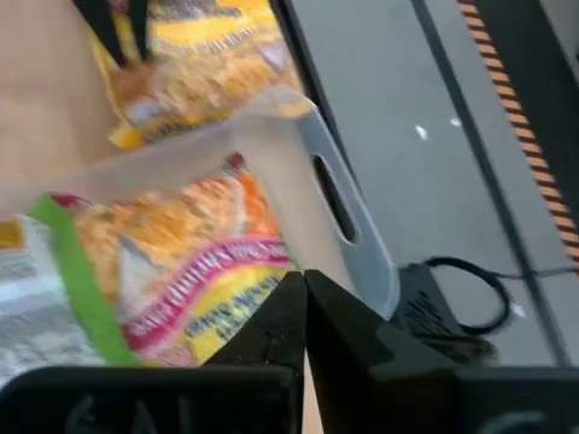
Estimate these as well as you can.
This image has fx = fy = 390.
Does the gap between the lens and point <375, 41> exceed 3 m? nope
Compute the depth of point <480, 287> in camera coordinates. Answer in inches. 54.2 in
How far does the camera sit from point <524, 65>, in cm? 173.2 cm
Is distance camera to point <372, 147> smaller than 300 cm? yep
